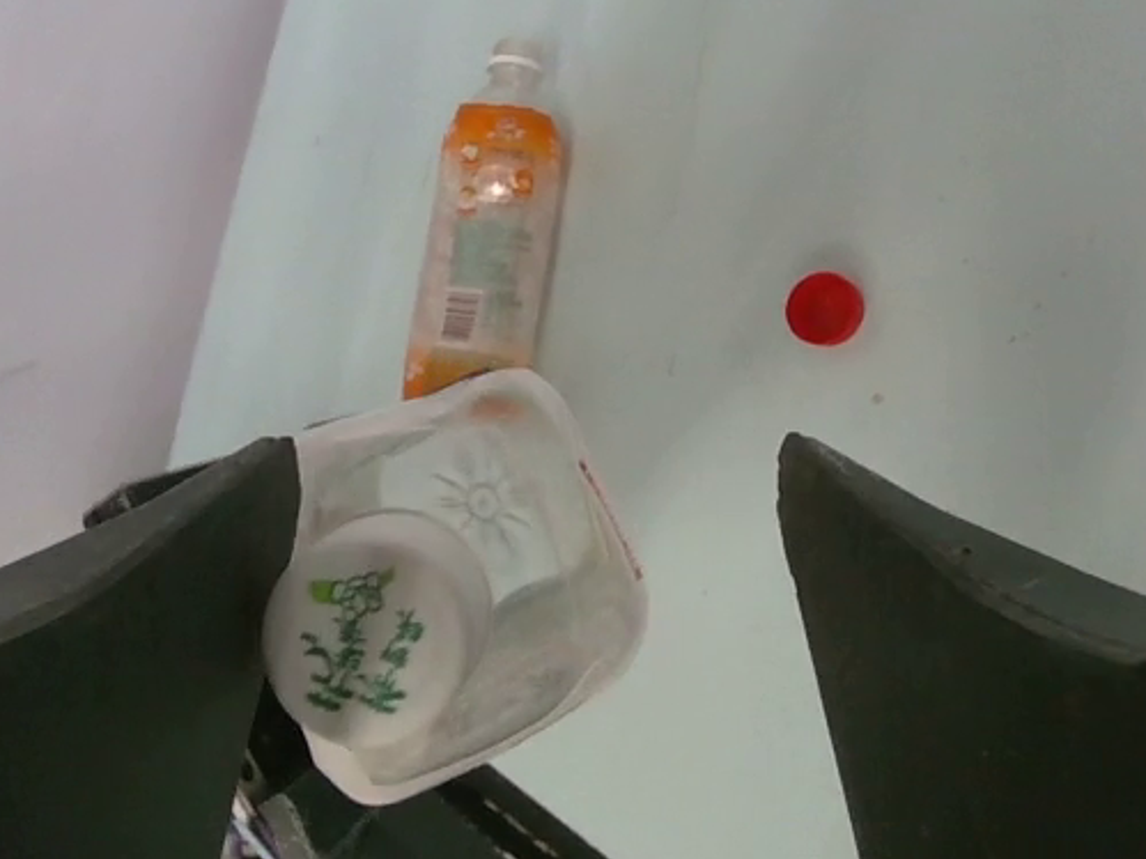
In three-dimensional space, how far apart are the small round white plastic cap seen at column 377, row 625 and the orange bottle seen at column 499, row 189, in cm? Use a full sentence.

The straight-line distance between the small round white plastic cap seen at column 377, row 625 and the orange bottle seen at column 499, row 189 is 37.9 cm.

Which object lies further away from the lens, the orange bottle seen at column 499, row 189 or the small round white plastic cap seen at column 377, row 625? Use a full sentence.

Of the two, the orange bottle seen at column 499, row 189 and the small round white plastic cap seen at column 377, row 625, the farther is the orange bottle.

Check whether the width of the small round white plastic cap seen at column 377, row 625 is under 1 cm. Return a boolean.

False

